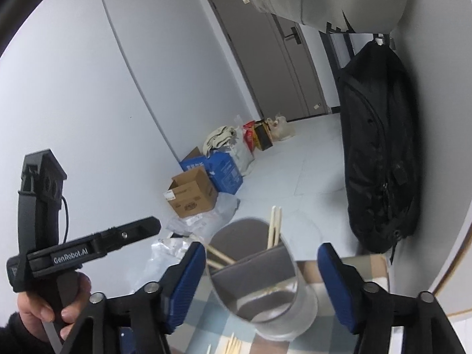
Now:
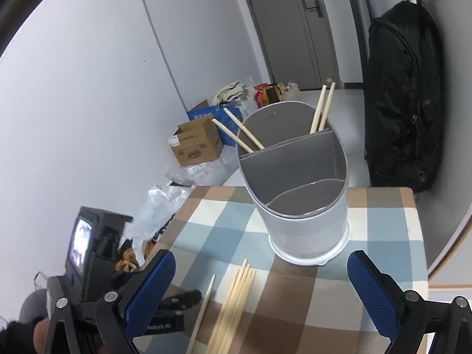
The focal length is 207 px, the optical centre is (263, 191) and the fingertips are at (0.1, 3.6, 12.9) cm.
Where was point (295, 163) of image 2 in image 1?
[257, 273]
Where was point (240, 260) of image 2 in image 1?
[229, 333]
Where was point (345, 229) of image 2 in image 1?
[312, 308]
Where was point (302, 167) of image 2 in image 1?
[264, 274]
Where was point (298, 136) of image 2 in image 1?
[257, 252]
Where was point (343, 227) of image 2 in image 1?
[309, 309]
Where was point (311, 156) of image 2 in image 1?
[270, 266]
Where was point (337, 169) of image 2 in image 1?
[295, 272]
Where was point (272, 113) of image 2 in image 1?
[233, 229]
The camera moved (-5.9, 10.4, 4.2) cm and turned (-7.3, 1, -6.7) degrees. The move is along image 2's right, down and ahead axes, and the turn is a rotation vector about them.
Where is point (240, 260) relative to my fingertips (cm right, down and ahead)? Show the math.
In image 1: (229, 333)
Lens distortion: too large to triangulate
Depth by eye ≈ 28.8 cm
Right of the camera ≈ -3.3 cm
Down from the camera ≈ 10.1 cm
From the fingertips = (right, down, depth) - fingertips = (-3.3, 10.1, 28.8) - (0.1, 3.6, 12.9) = (-3.4, 6.5, 15.9) cm
Would the fingertips close on that exact spot? no
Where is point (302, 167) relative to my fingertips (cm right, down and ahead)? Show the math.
In image 1: (264, 274)
Lens distortion: too large to triangulate
Depth by eye ≈ 23.4 cm
Right of the camera = (x - centre x) · depth / focal length = (302 - 263) · 23.4 / 207 = 4.4 cm
Down from the camera = (y - centre y) · depth / focal length = (167 - 191) · 23.4 / 207 = -2.7 cm
From the fingertips = (right, down, depth) - fingertips = (4.4, -2.7, 23.4) - (0.1, 3.6, 12.9) = (4.3, -6.3, 10.5) cm
Would the fingertips close on that exact spot? no
